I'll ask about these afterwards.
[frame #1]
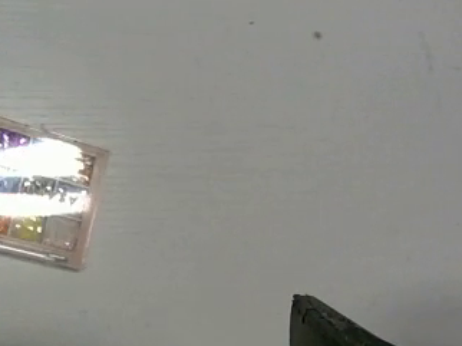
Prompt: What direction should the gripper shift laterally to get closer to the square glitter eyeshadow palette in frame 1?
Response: Left

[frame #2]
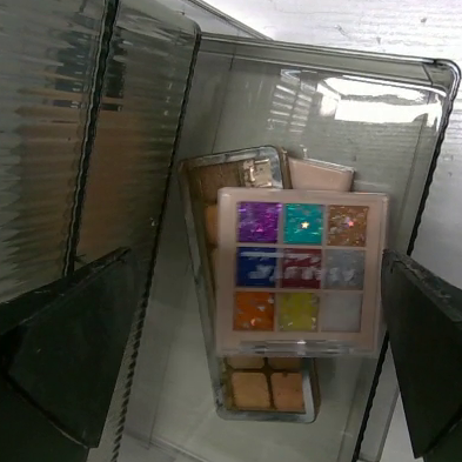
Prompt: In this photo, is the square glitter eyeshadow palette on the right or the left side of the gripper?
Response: Right

